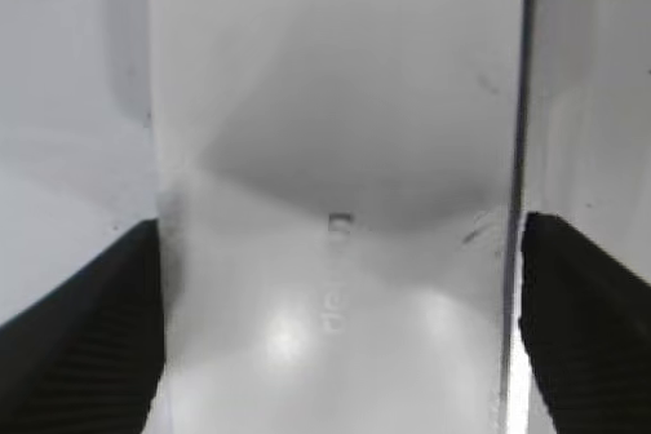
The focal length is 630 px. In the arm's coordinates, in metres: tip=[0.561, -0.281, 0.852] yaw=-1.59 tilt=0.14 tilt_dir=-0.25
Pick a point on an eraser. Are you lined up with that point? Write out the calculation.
Eraser: pixel (336, 71)
Spot straight below the gripper: (346, 257)
Error right in the image ≈ -0.003 m
Error up in the image ≈ 0.038 m
Image right, in the arm's axes = (cos(yaw), sin(yaw)) = (cos(-1.59), sin(-1.59)) = (-0.019, -1.000)
Image up, in the arm's axes = (-sin(yaw), cos(yaw)) = (1.000, -0.019)
Move = error right × image right + error up × image up = -0.003 × (-0.019, -1.000) + 0.038 × (1.000, -0.019) = (0.038, 0.002) m
New position = tip + move = (0.561, -0.281) + (0.038, 0.002) = (0.599, -0.279) m
Distance to move = √(0.038² + 0.002²) = 0.038 m
Lined up (within 0.02 m)? 0.038 ≥ 0.02, so no
